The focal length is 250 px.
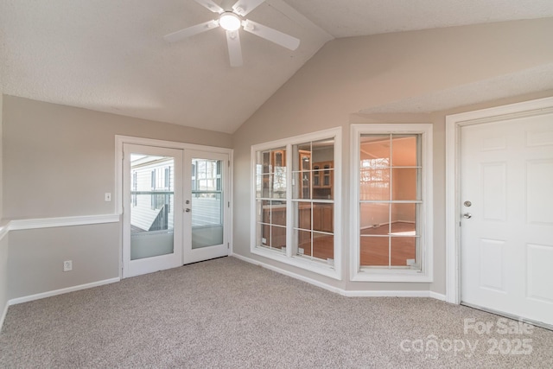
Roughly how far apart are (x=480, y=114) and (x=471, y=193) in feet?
2.74

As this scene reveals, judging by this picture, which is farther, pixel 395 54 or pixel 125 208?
pixel 125 208

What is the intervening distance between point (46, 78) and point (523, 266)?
5.29 m

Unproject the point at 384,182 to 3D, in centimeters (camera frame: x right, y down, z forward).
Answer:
(132, -2, 302)

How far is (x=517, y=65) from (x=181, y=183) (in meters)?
4.16

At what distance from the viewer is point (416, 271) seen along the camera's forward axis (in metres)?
2.96

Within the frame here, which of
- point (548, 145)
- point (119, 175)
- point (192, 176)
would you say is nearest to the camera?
point (548, 145)

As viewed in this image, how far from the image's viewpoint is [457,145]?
2727 mm

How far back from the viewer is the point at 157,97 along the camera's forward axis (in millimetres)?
3350

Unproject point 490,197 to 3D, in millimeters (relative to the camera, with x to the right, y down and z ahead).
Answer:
(2258, 137, 2613)

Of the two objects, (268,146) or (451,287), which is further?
(268,146)

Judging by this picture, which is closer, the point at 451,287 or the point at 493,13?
the point at 493,13

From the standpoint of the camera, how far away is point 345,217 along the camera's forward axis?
300 centimetres

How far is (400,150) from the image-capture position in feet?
9.89

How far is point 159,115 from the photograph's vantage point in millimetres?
3715

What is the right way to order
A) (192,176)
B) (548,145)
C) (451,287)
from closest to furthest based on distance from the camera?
1. (548,145)
2. (451,287)
3. (192,176)

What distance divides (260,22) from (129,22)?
1.27 meters

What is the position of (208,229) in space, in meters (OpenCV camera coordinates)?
(-1.23, 0.81, 4.48)

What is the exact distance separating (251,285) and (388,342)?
176 centimetres

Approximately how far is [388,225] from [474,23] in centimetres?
211

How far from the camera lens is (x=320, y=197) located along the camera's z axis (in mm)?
3395

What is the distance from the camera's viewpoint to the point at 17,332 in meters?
2.22

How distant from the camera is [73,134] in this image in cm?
315
